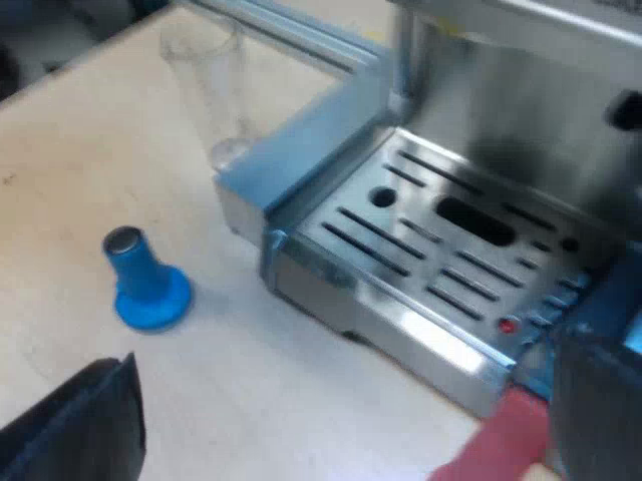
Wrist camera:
How far back from the lens is pixel (520, 231)? Report lengths in centimeters. Round it. 37 cm
How far back from the lens is pixel (10, 289)? Report lengths in centimeters. Round it. 44 cm
How far back from the lens is pixel (57, 406)? Report lengths in centimeters. Round it. 8 cm
How far back from the lens is the table at (301, 401)? Report lengths in centimeters. Round it. 37 cm
How far back from the lens is pixel (303, 275)? Report lengths in centimeters. Round it. 37 cm
How far back from the lens is pixel (155, 314)? Report lengths in centimeters. Round it. 39 cm
Of pixel (311, 59) and pixel (208, 211), which is a longer way from the camera? Pixel (311, 59)
Could you work out the distance between pixel (57, 406) and the table at (301, 401)? Report lengths in centimeters. Round it. 29 cm
